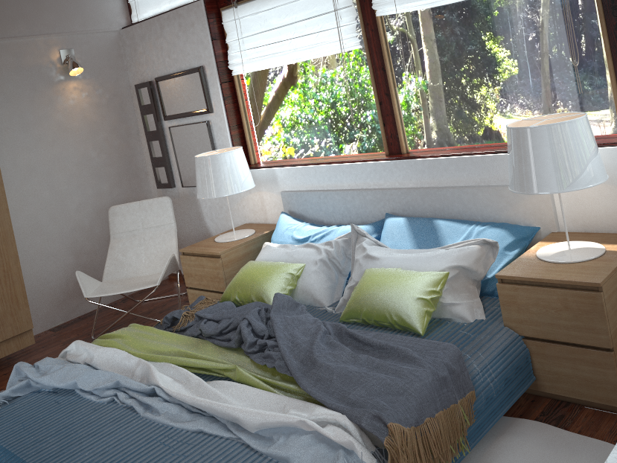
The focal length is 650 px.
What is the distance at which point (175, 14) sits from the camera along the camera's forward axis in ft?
15.6

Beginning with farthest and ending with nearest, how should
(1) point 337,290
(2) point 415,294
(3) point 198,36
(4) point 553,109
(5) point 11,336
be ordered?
(3) point 198,36 → (5) point 11,336 → (1) point 337,290 → (4) point 553,109 → (2) point 415,294

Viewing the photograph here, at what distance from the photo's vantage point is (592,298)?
258 centimetres

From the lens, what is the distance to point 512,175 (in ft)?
9.25

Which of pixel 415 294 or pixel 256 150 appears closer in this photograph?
pixel 415 294

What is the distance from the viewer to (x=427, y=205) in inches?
145

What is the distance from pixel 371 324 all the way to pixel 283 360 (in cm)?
57

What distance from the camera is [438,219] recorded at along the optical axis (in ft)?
11.6

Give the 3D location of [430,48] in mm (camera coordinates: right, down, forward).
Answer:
(689, -1014, 3544)

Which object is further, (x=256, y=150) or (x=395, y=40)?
(x=256, y=150)

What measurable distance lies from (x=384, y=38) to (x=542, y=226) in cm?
138

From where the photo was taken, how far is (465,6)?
3321 millimetres

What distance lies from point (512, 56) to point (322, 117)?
4.55ft

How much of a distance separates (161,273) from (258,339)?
215 cm

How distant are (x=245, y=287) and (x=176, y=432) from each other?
1.20 meters

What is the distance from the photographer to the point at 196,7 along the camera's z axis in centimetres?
456

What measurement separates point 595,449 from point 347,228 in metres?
1.78

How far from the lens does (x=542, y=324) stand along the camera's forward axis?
2.76 metres

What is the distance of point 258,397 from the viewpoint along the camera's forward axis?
2.57 metres

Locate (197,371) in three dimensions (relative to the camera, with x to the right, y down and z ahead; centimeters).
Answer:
(-47, 58, 292)

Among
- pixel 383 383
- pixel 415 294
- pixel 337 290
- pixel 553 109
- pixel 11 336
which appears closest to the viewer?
pixel 383 383

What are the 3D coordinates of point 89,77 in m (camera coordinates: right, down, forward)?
(-1.80, -1.24, 5.15)

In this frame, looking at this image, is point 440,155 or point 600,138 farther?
point 440,155
